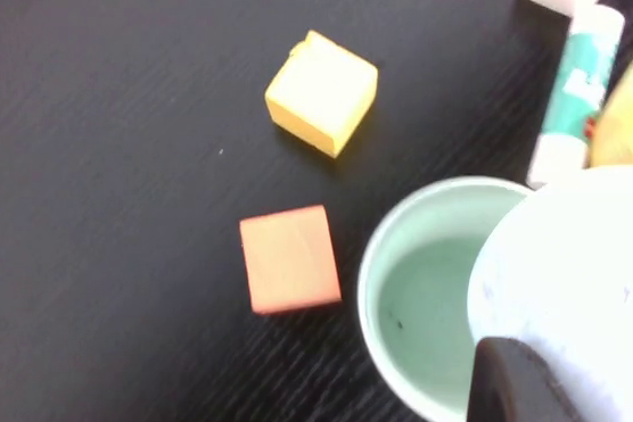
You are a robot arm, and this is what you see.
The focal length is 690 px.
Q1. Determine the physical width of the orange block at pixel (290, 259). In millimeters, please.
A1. 38 millimeters.

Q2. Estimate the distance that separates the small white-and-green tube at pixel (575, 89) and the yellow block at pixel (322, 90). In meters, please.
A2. 0.109 meters.

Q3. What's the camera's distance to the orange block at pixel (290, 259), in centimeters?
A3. 29.1 centimeters.

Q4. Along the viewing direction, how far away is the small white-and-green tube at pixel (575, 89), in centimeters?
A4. 30.3 centimeters.

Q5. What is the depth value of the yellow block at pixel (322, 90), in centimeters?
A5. 31.1 centimeters.

